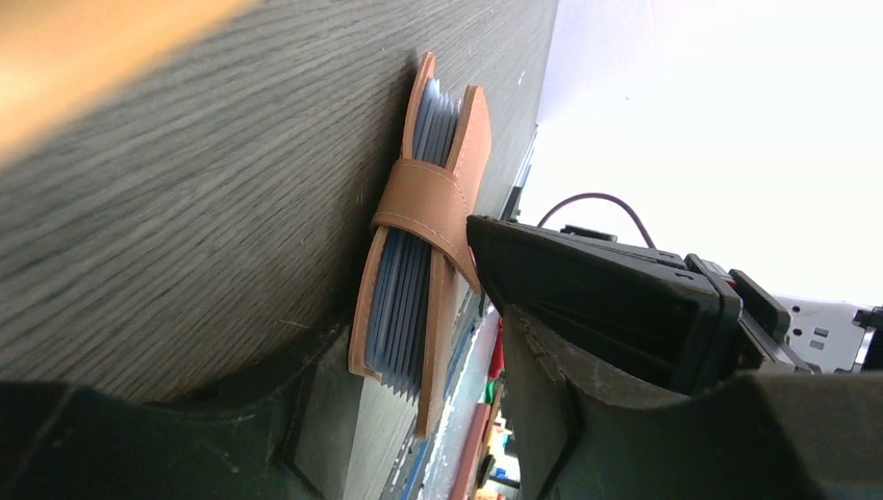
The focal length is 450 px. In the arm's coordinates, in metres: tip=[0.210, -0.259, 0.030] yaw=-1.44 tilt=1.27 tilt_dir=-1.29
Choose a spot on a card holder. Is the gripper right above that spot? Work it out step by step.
Card holder: at (427, 202)
Where the gripper would land: (433, 306)
Gap right in the picture ≈ 0.012 m
Gap up in the picture ≈ 0.032 m
Picture right, in the arm's axes = (cos(yaw), sin(yaw)) = (cos(-1.44), sin(-1.44)) = (0.130, -0.991)
Picture up, in the arm's axes = (-sin(yaw), cos(yaw)) = (0.991, 0.130)
Move = gap right * picture right + gap up * picture up = 0.012 * (0.130, -0.991) + 0.032 * (0.991, 0.130) = (0.033, -0.008) m
Target = tip + move = (0.210, -0.259) + (0.033, -0.008) = (0.243, -0.267) m
Distance to move = sqrt(0.033^2 + (-0.008)^2) = 0.034 m
Lined up (within 0.02 m)? 0.034 >= 0.02, so no
